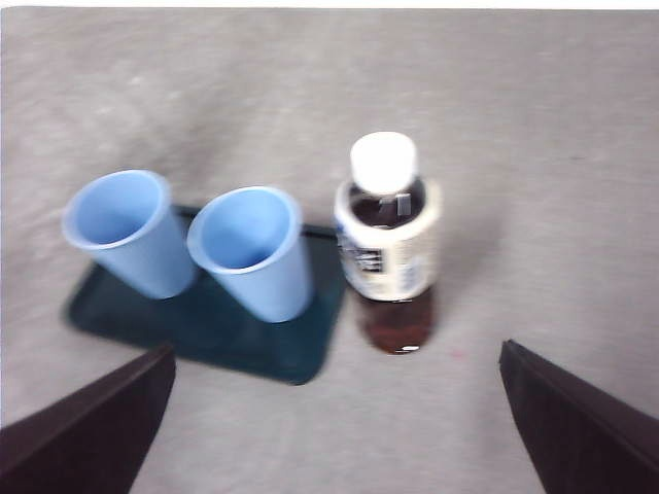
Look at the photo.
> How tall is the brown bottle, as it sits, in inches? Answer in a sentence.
As it sits, the brown bottle is 8.0 in tall.
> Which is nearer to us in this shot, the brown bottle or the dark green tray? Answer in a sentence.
The nearer to the camera, of the brown bottle and the dark green tray, is the brown bottle.
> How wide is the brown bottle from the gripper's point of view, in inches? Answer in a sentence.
A gripper closing on the brown bottle needs an opening of about 2.3 in.
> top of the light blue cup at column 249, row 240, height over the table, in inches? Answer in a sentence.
Measured up from the table, the highest point of the light blue cup at column 249, row 240 is at 4.3 in.
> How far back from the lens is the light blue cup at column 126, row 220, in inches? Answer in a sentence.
Looking through the camera, the light blue cup at column 126, row 220 is about 16.9 in away.
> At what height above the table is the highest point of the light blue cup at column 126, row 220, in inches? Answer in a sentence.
The top of the light blue cup at column 126, row 220 is 4.2 in above the table.
